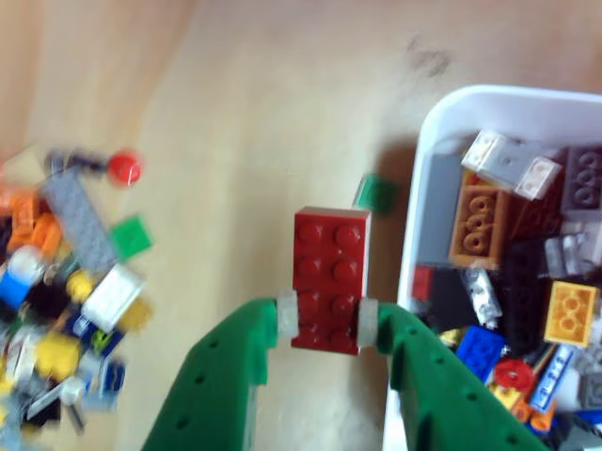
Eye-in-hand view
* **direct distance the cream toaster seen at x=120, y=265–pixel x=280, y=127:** Not in frame.
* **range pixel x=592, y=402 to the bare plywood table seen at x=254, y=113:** 24.8 cm.
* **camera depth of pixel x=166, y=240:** 20.5 cm.
